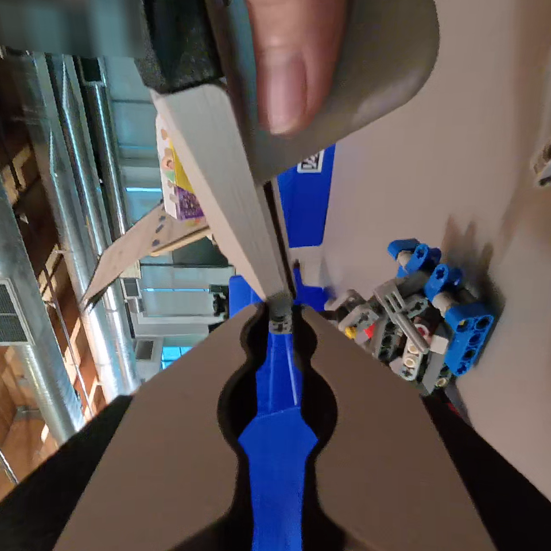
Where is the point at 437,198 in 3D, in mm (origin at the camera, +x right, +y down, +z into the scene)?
(77, -33, 230)

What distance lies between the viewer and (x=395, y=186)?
290 millimetres

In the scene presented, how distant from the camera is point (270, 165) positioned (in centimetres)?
11.4

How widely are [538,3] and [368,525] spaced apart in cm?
17.1

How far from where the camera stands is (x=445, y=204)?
22.1 centimetres

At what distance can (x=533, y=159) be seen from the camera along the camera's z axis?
5.77 inches

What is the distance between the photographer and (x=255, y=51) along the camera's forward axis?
101 millimetres

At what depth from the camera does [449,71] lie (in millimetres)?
227

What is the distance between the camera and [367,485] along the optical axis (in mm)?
72

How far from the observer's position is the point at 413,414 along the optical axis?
0.088m

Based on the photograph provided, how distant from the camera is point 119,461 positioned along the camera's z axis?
0.250 feet

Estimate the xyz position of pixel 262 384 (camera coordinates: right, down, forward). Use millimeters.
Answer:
(-17, 145, 584)

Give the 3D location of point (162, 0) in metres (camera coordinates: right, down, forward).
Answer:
(-0.020, -0.047, 0.093)

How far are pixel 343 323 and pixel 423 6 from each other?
110 mm
